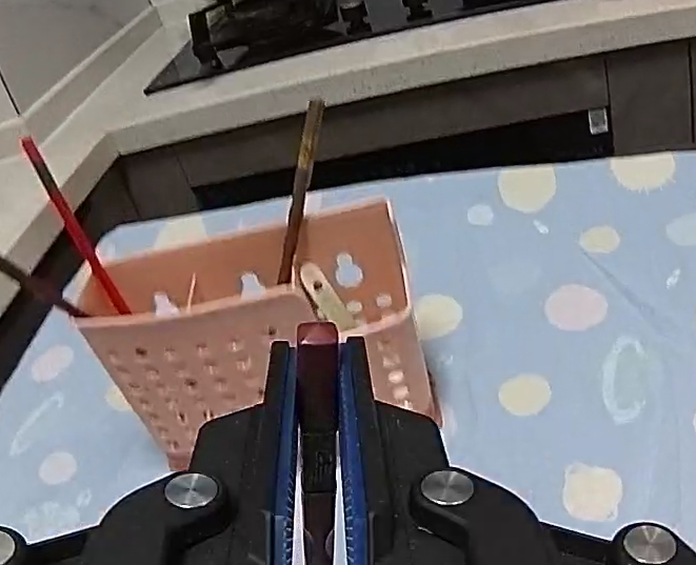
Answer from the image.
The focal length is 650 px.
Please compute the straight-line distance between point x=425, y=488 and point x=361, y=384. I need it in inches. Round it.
About 1 in.

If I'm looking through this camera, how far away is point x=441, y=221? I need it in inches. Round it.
The depth is 22 in.

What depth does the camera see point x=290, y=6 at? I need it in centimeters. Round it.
102 cm.

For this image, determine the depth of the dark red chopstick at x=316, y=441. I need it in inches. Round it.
The camera is 5 in from the dark red chopstick at x=316, y=441.

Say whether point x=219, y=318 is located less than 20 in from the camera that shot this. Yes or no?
yes

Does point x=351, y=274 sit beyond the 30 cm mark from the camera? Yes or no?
yes

